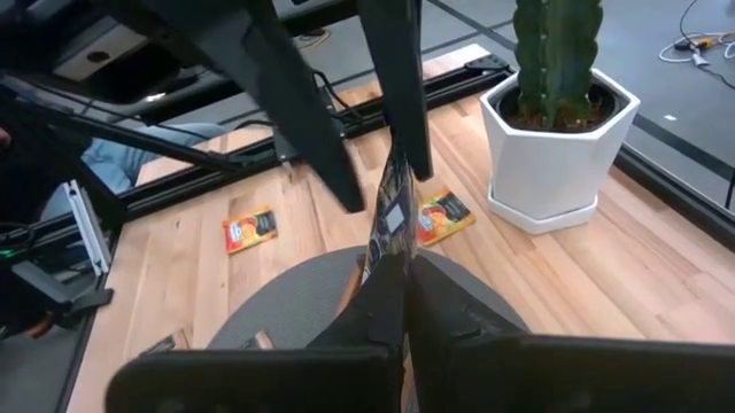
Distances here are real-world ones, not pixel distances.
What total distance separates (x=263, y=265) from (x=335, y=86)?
7.385ft

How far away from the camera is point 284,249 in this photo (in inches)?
20.19

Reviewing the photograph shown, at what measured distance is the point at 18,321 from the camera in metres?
1.315

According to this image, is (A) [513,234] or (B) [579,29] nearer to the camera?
(B) [579,29]

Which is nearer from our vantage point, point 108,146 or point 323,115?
point 323,115

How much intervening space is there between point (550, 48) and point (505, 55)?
240.5 centimetres

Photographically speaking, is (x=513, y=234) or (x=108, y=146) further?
(x=108, y=146)

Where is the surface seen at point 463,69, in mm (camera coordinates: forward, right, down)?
(697, 186, -262)

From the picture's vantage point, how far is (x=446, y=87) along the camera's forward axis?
0.688 meters

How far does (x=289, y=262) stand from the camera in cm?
49.4

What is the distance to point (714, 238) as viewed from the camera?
0.377 metres

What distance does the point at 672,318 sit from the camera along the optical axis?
13.24 inches

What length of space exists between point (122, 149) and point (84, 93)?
1.416 meters

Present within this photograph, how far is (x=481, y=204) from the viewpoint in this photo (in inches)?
19.02

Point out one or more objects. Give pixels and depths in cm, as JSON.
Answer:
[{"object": "white pot", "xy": [556, 126], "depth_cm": 37.0}]

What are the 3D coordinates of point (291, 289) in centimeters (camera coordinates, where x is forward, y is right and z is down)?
(45.9, -9.1, 10.0)

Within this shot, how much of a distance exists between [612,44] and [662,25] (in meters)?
0.316

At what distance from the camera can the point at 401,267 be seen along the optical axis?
9.5 cm
